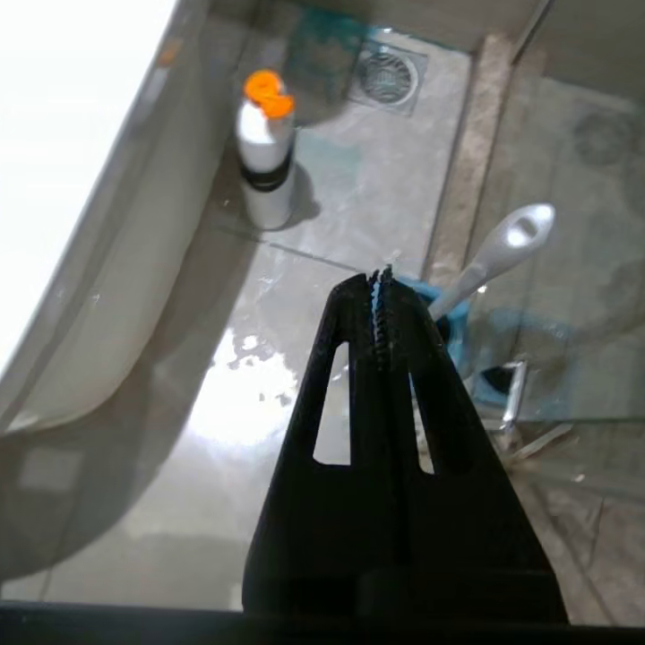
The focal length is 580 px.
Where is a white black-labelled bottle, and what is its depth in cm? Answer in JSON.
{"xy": [266, 131], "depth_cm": 54.6}
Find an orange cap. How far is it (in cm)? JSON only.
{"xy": [266, 95], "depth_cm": 51.9}
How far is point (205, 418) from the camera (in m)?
0.730
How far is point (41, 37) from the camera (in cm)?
36.3
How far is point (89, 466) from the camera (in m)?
0.715
